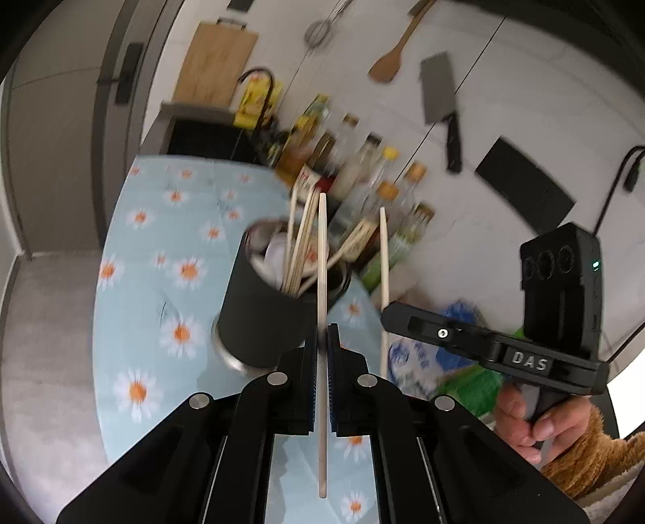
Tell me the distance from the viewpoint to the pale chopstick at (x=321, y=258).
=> 5.2 in
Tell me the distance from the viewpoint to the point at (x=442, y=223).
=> 16.6 in
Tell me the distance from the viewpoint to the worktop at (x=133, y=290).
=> 10.6 in
